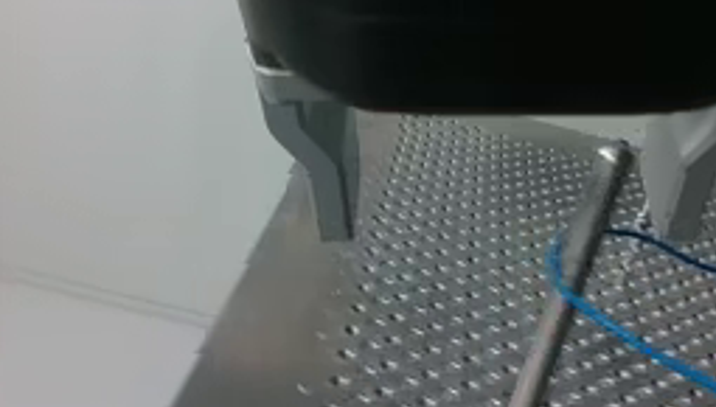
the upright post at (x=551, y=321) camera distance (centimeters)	29.3
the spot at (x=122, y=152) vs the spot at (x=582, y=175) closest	spot at (x=582, y=175)
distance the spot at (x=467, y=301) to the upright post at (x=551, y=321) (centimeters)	17.4
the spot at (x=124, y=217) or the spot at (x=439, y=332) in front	spot at (x=439, y=332)
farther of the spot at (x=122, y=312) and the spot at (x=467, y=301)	spot at (x=122, y=312)
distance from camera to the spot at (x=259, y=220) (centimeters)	141.0
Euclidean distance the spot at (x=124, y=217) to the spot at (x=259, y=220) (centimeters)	21.9
